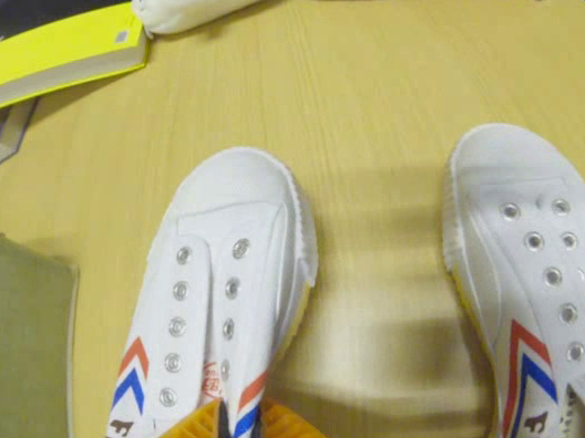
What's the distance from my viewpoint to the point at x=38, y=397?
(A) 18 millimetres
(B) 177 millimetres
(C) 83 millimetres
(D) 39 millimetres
B

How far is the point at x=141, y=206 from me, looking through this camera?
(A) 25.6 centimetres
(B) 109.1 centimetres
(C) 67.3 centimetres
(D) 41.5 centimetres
A

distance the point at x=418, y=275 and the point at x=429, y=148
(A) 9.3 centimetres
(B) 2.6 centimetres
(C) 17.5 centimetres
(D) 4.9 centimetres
A

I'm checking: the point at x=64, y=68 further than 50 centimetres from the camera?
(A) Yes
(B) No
B

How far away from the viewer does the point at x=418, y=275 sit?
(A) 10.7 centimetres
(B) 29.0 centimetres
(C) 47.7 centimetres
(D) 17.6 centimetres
D

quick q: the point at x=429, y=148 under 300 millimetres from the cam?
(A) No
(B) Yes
B

